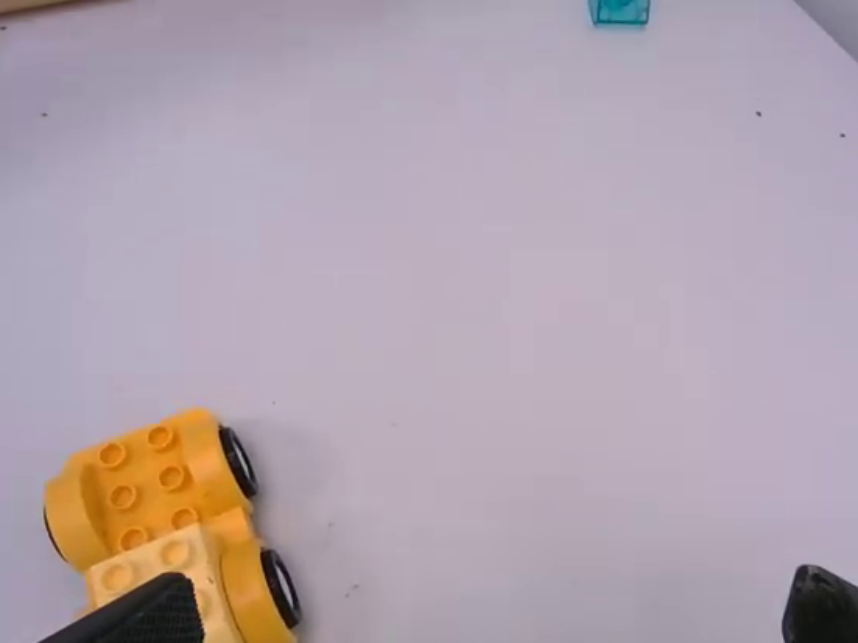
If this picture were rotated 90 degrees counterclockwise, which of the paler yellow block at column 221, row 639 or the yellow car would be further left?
the yellow car

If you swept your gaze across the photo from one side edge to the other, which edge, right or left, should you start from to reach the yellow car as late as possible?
right

